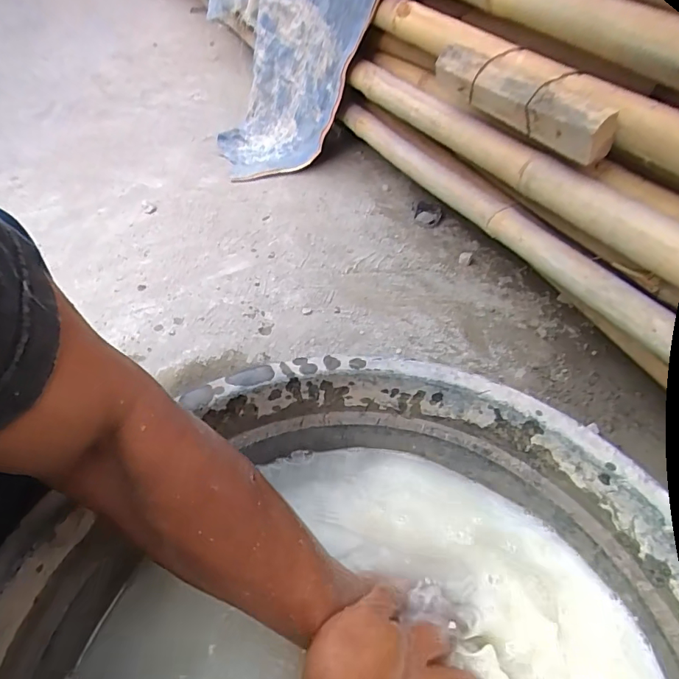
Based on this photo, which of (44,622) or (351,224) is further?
(351,224)

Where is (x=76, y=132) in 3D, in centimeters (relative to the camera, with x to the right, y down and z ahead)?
(-78.7, -61.9, 142.9)

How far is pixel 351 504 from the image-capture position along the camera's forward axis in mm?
462

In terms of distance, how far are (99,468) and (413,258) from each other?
0.771m

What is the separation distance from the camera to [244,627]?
1.241 ft

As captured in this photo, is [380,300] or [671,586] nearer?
[671,586]

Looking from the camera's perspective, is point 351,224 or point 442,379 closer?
point 442,379

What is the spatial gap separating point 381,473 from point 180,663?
231mm

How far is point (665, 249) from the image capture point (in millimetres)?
506

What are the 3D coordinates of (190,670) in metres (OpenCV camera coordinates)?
(-0.114, 0.254, 0.366)

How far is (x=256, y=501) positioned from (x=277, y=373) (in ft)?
0.514

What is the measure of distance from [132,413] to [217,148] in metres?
1.231

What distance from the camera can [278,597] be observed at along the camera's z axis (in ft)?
1.029

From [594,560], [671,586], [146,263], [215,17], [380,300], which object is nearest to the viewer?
[671,586]

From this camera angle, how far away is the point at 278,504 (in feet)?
1.093

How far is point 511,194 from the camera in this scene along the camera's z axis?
0.707 metres

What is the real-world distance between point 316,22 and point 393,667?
1.166 meters

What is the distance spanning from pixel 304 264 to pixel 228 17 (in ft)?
4.803

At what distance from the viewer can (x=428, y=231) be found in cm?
100.7

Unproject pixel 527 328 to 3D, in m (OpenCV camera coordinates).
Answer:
(0.321, -0.019, 0.815)

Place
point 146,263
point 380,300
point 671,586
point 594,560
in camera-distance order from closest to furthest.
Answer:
1. point 671,586
2. point 594,560
3. point 380,300
4. point 146,263

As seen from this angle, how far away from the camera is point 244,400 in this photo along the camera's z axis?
1.442 ft

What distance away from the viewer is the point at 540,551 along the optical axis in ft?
1.400
